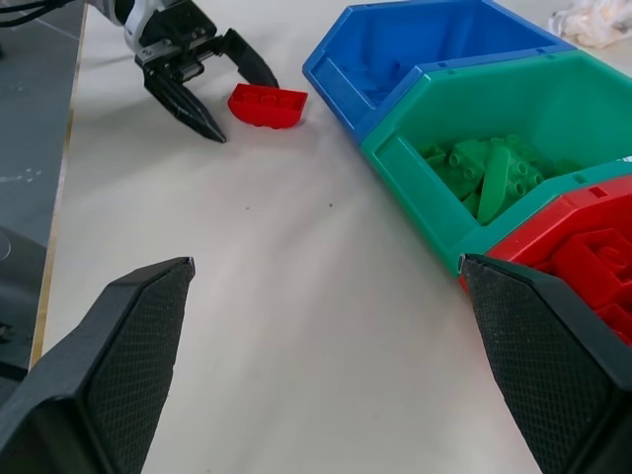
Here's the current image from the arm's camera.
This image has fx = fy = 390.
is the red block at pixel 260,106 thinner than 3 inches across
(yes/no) yes
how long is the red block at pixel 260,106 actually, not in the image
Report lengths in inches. Judging from the image, the red block at pixel 260,106 is about 2.4 inches long.
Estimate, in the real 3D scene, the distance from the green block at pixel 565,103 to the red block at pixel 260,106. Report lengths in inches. The straight-line distance between the green block at pixel 565,103 and the red block at pixel 260,106 is 9.4 inches.
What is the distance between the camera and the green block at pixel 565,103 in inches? In camera coordinates, the green block at pixel 565,103 has a depth of 11.7 inches.
